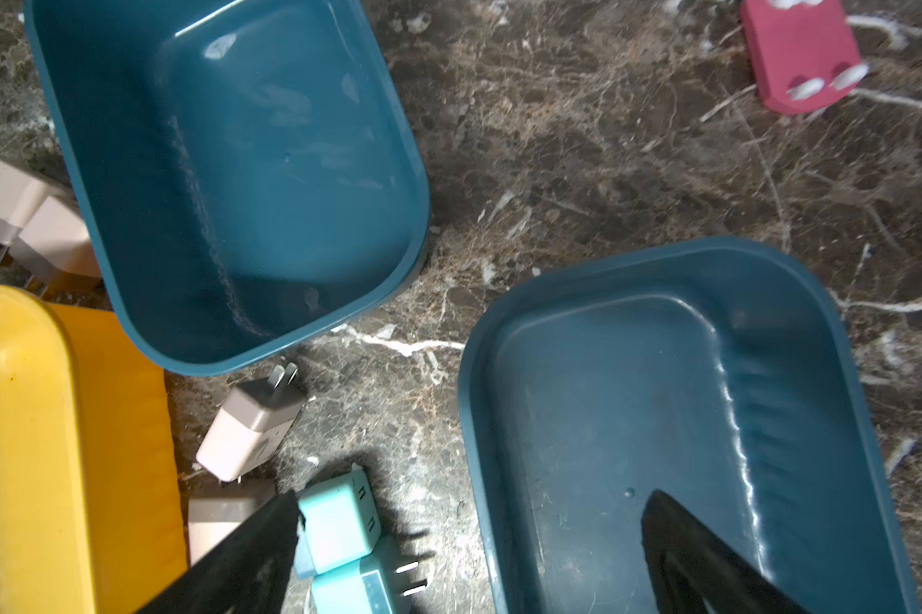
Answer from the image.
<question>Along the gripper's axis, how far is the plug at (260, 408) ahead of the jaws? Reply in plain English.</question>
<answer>About 8.4 centimeters along the axis.</answer>
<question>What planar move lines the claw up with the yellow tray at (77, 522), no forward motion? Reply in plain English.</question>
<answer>18.9 centimeters left and 7.4 centimeters down.</answer>
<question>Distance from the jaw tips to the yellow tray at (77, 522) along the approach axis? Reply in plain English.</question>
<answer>4.4 centimeters ahead.</answer>
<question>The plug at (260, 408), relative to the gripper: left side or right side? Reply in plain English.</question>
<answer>Left, I think.</answer>
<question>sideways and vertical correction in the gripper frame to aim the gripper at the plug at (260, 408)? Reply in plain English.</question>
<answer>It's 11.2 centimeters left and 4.2 centimeters down in the gripper's frame.</answer>
